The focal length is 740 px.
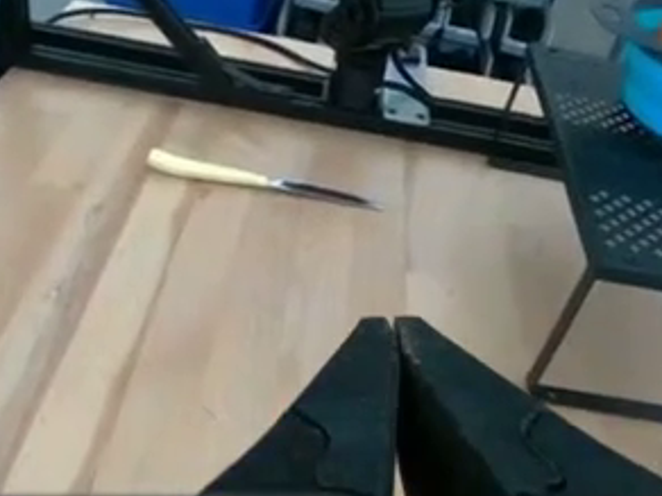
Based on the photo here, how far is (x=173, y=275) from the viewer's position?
561 mm

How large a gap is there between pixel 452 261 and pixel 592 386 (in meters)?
0.153

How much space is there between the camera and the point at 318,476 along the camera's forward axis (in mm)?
61

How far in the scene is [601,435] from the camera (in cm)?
51.8

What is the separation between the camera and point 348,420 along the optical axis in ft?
0.237

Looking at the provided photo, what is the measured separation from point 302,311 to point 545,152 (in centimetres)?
35.7

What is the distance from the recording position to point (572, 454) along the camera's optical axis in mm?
65

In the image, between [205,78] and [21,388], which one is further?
[205,78]

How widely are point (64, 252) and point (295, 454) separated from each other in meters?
0.531

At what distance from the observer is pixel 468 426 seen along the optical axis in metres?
0.071

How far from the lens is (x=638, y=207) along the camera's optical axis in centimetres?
49.8

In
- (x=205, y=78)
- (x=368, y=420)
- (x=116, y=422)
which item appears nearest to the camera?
(x=368, y=420)

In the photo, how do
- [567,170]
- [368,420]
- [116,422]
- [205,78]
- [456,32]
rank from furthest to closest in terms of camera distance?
[456,32], [205,78], [567,170], [116,422], [368,420]

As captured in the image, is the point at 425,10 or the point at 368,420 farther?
the point at 425,10

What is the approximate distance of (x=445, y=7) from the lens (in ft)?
7.526

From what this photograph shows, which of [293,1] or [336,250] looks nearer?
[336,250]

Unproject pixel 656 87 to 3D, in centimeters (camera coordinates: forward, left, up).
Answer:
(54.1, -24.1, 12.0)

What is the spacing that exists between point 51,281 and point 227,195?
176mm

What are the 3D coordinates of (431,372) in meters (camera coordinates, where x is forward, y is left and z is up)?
(0.085, -0.012, -0.014)

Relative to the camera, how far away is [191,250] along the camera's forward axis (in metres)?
0.585

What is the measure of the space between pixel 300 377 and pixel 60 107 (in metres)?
0.384

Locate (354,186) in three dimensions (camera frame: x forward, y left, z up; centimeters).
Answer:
(69.2, -2.2, 5.8)

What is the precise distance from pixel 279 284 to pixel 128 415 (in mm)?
163
